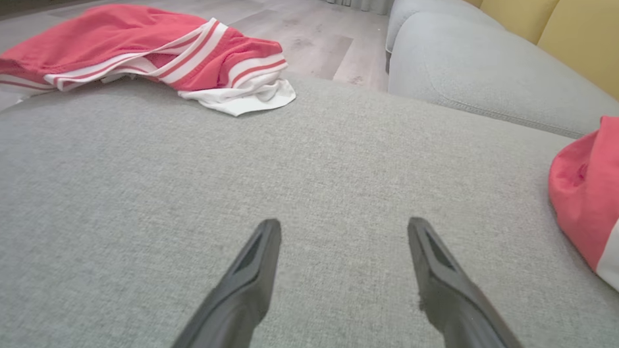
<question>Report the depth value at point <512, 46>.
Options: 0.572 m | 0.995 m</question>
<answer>0.995 m</answer>
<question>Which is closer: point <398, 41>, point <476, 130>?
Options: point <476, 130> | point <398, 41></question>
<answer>point <476, 130></answer>
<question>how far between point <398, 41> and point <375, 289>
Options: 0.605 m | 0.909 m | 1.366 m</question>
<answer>1.366 m</answer>
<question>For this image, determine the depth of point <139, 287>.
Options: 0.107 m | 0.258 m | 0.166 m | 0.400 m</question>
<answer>0.166 m</answer>
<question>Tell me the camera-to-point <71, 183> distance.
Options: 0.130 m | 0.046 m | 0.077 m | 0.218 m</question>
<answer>0.218 m</answer>
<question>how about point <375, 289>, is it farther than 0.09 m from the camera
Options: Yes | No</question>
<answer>Yes</answer>
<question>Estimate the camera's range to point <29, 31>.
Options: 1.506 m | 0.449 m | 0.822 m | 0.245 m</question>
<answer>1.506 m</answer>
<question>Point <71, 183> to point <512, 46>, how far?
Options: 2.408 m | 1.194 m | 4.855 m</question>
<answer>1.194 m</answer>
